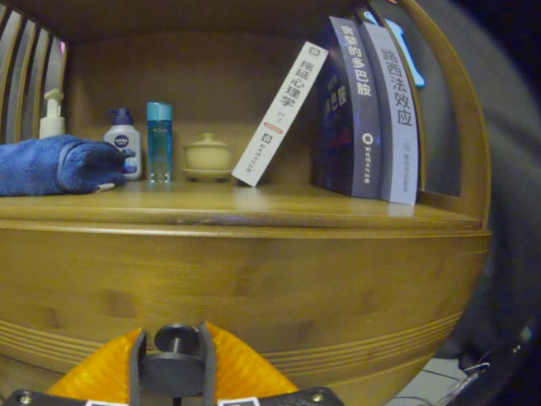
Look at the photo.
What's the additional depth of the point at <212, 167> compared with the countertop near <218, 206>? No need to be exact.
220 millimeters

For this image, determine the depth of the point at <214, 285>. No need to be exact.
132 millimeters

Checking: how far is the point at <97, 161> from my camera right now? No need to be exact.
214 millimeters

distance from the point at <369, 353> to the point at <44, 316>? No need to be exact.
236 millimeters

